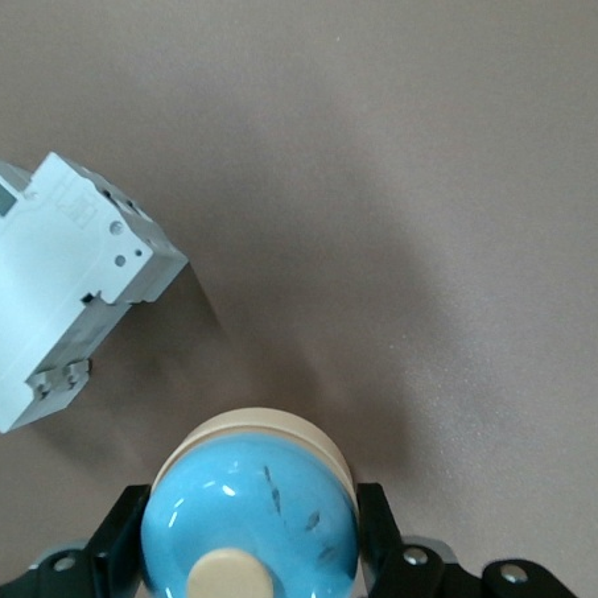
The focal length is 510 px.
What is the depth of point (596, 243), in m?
0.17
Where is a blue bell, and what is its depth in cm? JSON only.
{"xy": [247, 535], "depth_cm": 12.0}
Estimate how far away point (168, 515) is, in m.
0.13
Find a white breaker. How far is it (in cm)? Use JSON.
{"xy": [21, 283], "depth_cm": 14.8}
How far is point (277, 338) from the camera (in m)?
0.18
